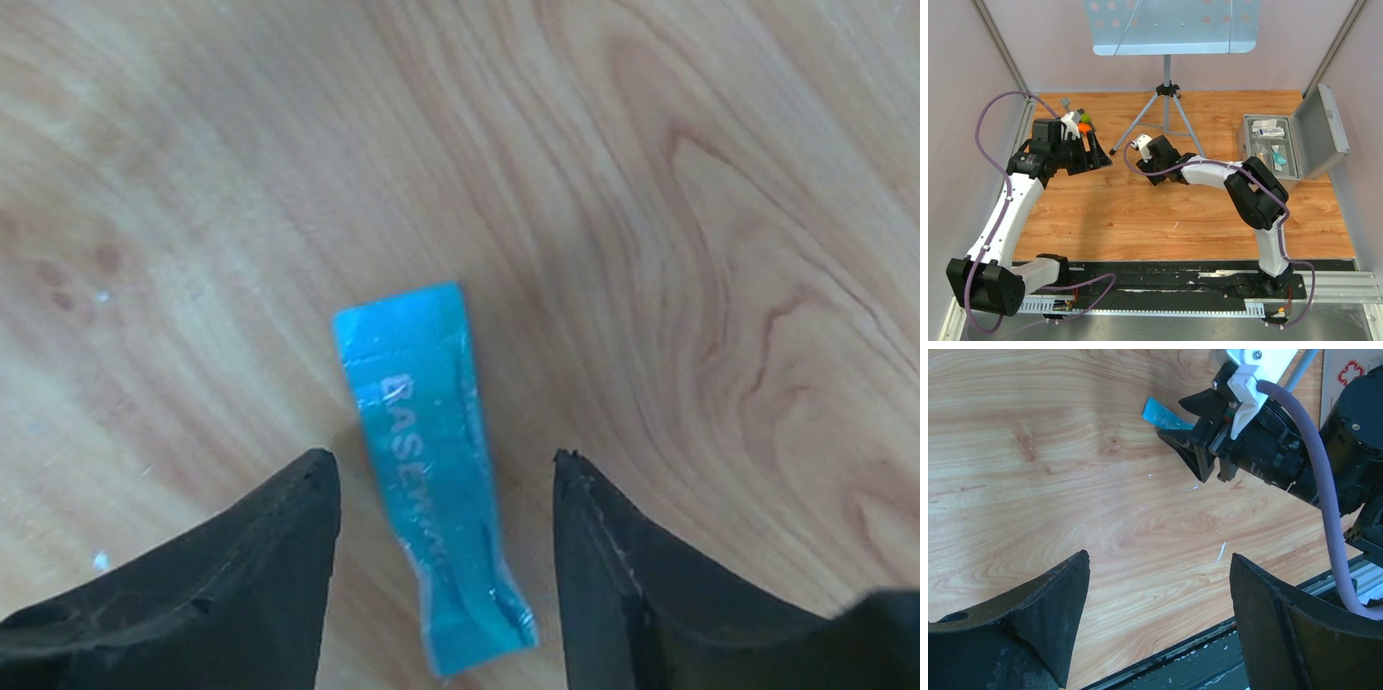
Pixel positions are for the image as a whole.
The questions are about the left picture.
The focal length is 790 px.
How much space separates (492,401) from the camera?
6.11 inches

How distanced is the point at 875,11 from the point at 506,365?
3.89 inches

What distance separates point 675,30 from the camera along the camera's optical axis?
0.151 meters

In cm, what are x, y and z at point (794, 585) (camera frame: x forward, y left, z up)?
(16.4, -7.1, -5.1)

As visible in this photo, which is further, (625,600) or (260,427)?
(260,427)

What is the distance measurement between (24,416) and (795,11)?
166 millimetres

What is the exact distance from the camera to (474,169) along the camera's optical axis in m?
0.150

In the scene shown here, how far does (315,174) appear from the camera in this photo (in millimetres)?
148

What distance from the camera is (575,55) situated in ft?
0.491

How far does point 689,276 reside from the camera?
156 millimetres

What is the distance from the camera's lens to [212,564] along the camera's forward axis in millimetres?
91

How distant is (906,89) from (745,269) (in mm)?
47

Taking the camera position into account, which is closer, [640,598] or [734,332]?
[640,598]

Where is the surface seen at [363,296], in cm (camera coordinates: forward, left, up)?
(15.1, 1.8, 0.9)

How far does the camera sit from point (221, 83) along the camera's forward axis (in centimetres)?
14.5
